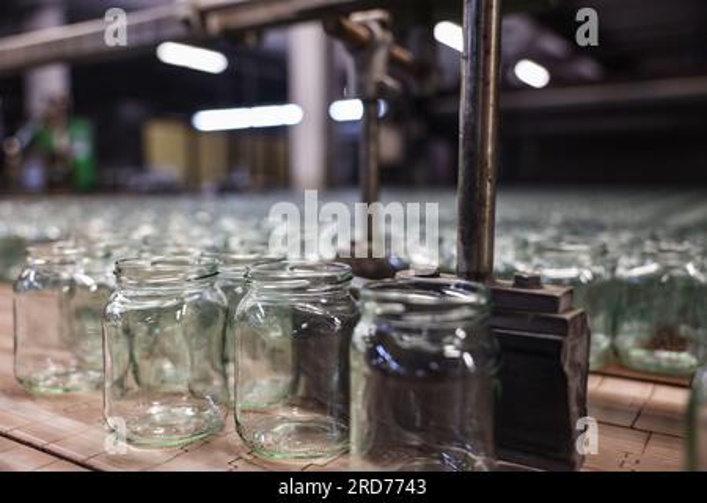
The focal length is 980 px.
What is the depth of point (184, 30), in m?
0.98
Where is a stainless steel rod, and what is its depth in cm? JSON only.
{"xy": [369, 154], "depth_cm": 83.1}
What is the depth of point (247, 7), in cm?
91.2
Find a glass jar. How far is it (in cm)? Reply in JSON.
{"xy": [294, 359], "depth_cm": 74.7}
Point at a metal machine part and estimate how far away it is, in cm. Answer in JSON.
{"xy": [541, 374], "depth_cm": 58.9}
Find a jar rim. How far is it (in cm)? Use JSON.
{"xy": [428, 291], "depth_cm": 60.5}
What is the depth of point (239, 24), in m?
0.93
